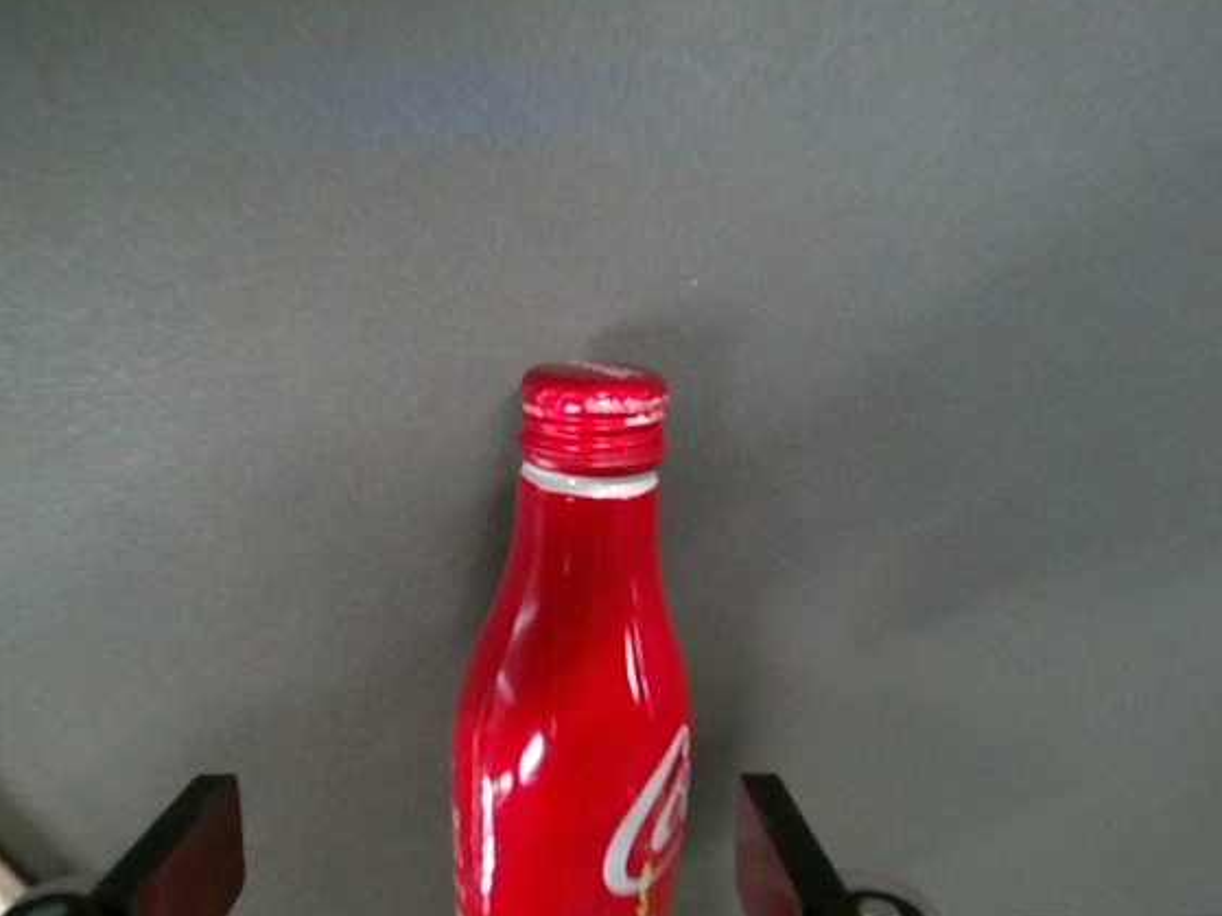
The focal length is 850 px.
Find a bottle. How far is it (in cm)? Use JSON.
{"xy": [573, 757], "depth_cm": 15.7}
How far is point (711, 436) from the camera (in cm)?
18.4
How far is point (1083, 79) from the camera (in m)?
0.16
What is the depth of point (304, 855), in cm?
21.5
